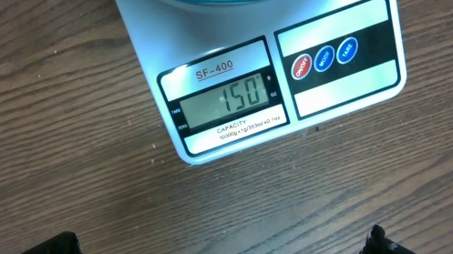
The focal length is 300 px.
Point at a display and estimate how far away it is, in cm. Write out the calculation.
Location: (241, 95)
Opposite edges: (185, 115), (264, 87)
Size in pixels = √((264 − 185)² + (115 − 87)²) = 84 px
Actual size ≈ 5.1 cm
Depth = focal length × actual size / size in pixels = 300 × 5.1 / 84 = 18.2 cm
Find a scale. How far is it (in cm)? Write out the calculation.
Location: (261, 67)
Opposite edges: (143, 72), (406, 72)
Size in pixels = 406 − 143 = 263 px
Actual size ≈ 16.0 cm
Depth = focal length × actual size / size in pixels = 300 × 16.0 / 263 = 18.3 cm
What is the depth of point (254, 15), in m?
0.17
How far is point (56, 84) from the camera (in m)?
0.20
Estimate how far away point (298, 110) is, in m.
0.19
